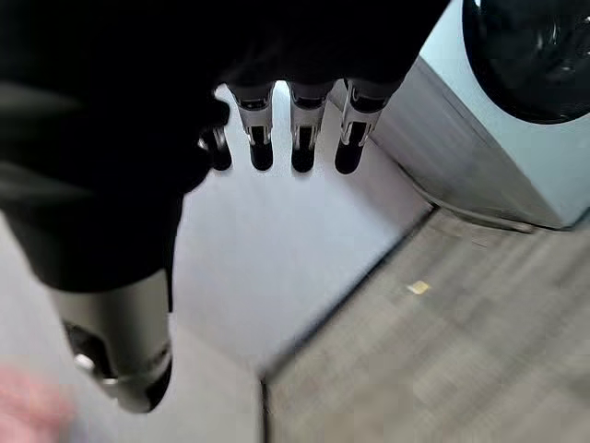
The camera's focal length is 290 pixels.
### Find the depth of the spot at [472, 276]. I need it in inches.
Somewhere near 34.5 in.

### Now determine: the spot at [432, 44] or the spot at [406, 97], which is farther from the camera?
That's the spot at [406, 97].

### Range to the spot at [450, 269] (inches)?
I'd estimate 37.7 in.

### The spot at [350, 341] further away than the spot at [433, 209]?
no

### How far away from the viewer does the spot at [358, 337] sit (inches)?
That's 41.9 in.

### Estimate, in the real 3D scene, the distance from the spot at [472, 276] to the spot at [406, 97]. I need it in inches.
About 21.9 in.

